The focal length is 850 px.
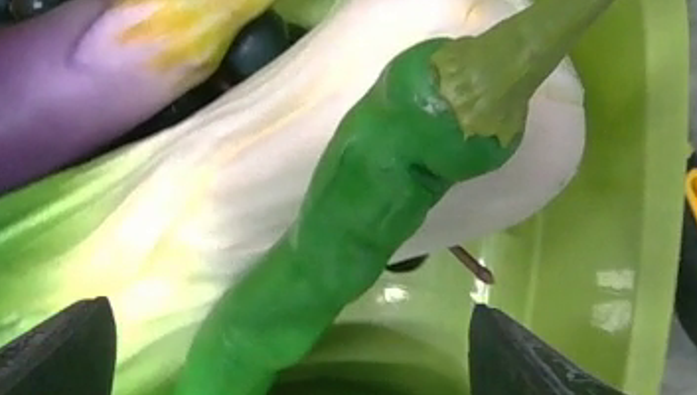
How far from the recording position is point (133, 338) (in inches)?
7.57

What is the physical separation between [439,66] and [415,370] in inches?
6.25

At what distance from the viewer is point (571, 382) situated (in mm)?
106

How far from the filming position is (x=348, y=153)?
14.3 cm

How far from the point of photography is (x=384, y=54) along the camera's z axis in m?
0.165

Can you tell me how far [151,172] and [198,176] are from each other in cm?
1.3

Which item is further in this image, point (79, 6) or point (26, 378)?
point (79, 6)

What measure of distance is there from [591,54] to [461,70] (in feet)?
0.242

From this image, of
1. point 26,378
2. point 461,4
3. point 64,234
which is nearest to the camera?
point 26,378

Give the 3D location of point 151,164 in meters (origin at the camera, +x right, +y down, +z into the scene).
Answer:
(-0.045, -0.007, 0.194)

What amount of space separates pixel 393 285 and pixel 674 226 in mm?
103

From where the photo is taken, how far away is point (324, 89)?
6.78 inches

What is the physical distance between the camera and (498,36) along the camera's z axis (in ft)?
0.406

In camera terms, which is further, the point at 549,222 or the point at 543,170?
the point at 549,222

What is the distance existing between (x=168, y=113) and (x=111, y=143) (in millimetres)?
16

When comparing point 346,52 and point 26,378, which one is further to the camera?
point 346,52

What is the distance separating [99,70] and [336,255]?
78mm

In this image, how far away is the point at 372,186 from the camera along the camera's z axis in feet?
0.468

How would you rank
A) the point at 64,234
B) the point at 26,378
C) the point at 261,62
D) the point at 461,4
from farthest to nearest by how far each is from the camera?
1. the point at 261,62
2. the point at 64,234
3. the point at 461,4
4. the point at 26,378

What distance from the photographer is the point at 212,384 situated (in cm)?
18.8

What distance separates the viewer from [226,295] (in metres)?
0.178

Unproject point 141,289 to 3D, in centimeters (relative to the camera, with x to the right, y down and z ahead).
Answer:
(-4.7, 2.1, 18.9)

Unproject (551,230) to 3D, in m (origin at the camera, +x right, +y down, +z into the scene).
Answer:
(0.056, 0.009, 0.236)
